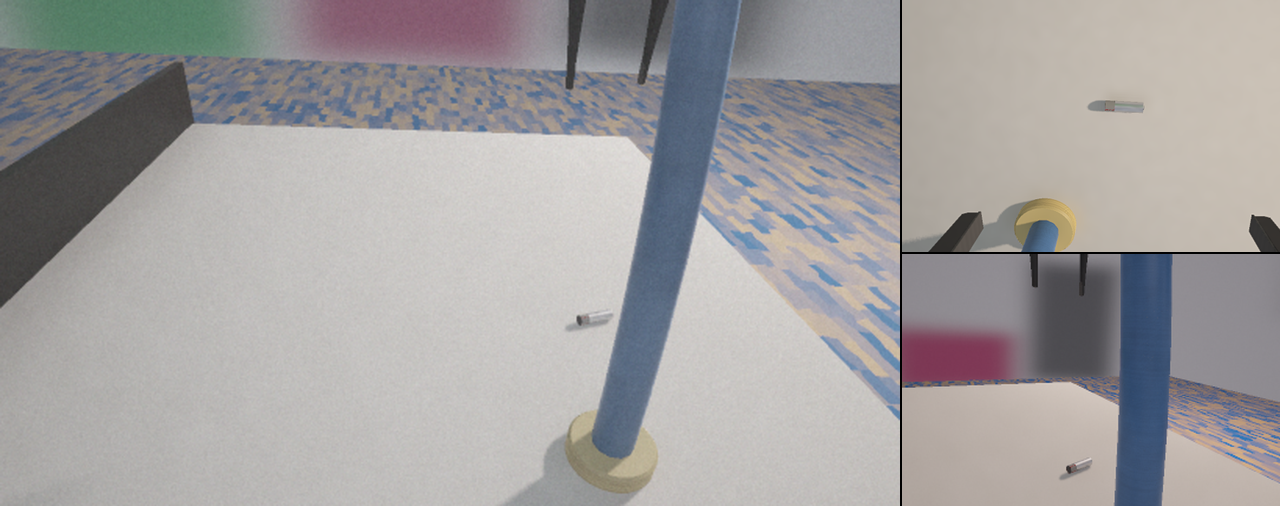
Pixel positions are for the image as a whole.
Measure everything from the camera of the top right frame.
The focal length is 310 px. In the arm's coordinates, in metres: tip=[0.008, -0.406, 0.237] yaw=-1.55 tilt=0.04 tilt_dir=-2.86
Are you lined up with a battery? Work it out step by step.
Battery: at (1124, 106)
Spot straight below the gripper: (1117, 59)
Gap right in the picture ≈ 0.010 m
Gap up in the picture ≈ -0.057 m
Picture right, in the arm's axes = (cos(yaw), sin(yaw)) = (cos(-1.55), sin(-1.55)) = (0.021, -1.000)
Picture up, in the arm's axes = (-sin(yaw), cos(yaw)) = (1.000, 0.021)
Move = gap right * picture right + gap up * picture up = 0.010 * (0.021, -1.000) + (-0.057) * (1.000, 0.021) = (-0.057, -0.011) m
Goal = tip + move = (0.008, -0.406) + (-0.057, -0.011) = (-0.049, -0.417) m
Length of the move = sqrt((-0.057)^2 + (-0.011)^2) = 0.058 m
Lined up (within 0.02 m)? 0.058 >= 0.02, so no
